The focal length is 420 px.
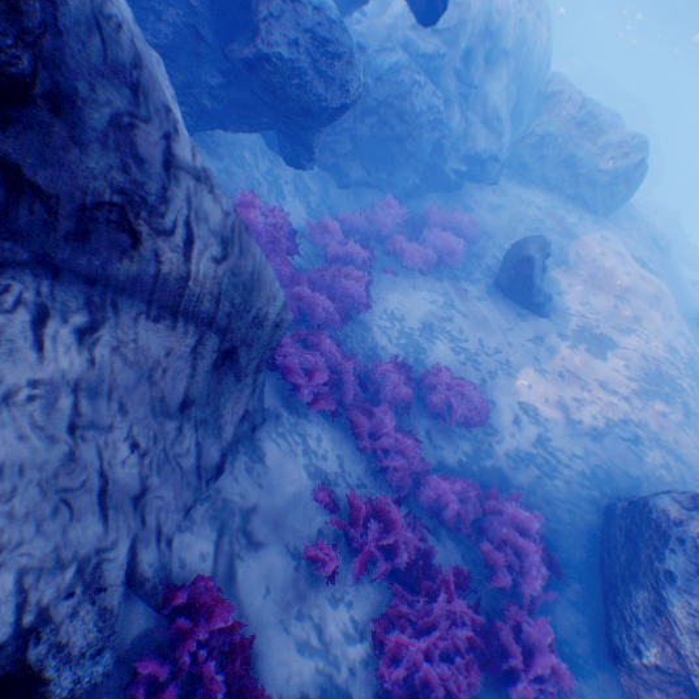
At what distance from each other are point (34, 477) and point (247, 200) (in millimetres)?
6789

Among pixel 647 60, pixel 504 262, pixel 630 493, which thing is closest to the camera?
pixel 630 493

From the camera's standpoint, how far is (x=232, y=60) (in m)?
7.14

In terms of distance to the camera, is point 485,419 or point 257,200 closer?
point 257,200

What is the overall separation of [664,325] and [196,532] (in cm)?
1344

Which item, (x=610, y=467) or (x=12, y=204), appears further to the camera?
(x=610, y=467)

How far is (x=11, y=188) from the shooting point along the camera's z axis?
2531 millimetres

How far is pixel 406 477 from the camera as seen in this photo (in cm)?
693

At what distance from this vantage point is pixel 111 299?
3.20 m

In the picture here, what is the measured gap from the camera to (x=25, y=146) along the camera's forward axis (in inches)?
95.3

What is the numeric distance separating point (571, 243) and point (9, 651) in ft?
49.8

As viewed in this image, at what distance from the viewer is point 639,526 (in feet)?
22.2

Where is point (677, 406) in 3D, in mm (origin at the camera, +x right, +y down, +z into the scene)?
(7864, 1351, 9922)

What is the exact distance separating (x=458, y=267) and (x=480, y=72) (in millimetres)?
7147

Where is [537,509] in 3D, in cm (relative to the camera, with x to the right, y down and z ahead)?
(351, 296, 776)

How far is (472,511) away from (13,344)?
22.1ft

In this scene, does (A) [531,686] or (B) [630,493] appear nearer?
(A) [531,686]

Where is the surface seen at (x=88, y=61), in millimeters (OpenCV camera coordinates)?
(-1652, -1820, 2631)

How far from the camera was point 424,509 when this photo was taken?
693 centimetres

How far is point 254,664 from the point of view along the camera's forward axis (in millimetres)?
3834

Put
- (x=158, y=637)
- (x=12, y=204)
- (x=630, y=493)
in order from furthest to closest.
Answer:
(x=630, y=493)
(x=158, y=637)
(x=12, y=204)

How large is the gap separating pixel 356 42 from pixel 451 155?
4505 mm

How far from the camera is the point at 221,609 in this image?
329 centimetres
